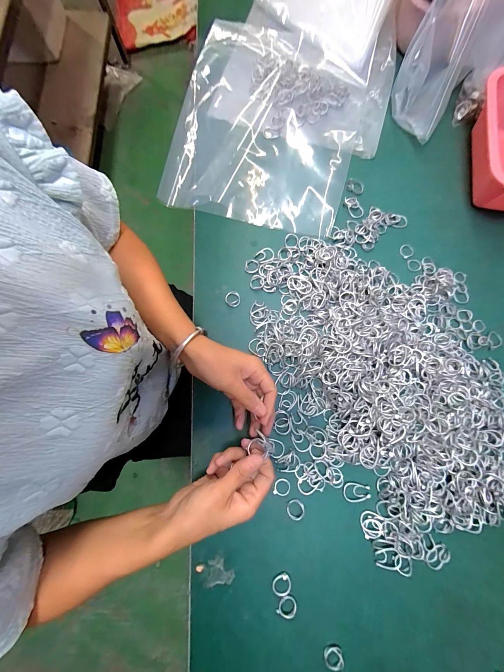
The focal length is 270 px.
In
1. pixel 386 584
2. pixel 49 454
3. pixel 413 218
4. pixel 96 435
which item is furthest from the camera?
pixel 413 218

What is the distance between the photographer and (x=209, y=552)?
1.110 feet

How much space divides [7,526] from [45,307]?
0.156 metres

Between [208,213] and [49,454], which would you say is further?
[208,213]

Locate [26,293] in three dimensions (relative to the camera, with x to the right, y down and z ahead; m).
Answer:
(-0.152, -0.029, 0.184)

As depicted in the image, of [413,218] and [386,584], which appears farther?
[413,218]

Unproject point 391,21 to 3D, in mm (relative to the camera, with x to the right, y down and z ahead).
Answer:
(263, -593, 514)

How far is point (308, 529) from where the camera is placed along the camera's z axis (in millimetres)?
344

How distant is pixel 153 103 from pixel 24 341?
161.2cm

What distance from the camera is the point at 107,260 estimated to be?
269mm

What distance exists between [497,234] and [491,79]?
0.225m

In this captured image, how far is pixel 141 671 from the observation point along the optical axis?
2.897 feet

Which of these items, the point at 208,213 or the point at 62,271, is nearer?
the point at 62,271

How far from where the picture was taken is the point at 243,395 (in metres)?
0.298

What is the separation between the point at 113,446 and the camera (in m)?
0.247

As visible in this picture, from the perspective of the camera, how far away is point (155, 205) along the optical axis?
129.9cm

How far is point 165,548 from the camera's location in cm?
25.9

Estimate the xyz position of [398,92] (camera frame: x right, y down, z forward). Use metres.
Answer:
(0.251, -0.416, 0.466)

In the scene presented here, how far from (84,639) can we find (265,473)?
1172 mm

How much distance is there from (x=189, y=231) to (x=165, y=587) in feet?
4.569

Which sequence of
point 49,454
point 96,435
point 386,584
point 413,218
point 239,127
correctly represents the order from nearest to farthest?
point 49,454
point 96,435
point 386,584
point 413,218
point 239,127

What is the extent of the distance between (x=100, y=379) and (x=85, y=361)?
20mm

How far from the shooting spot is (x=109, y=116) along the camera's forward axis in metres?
1.407
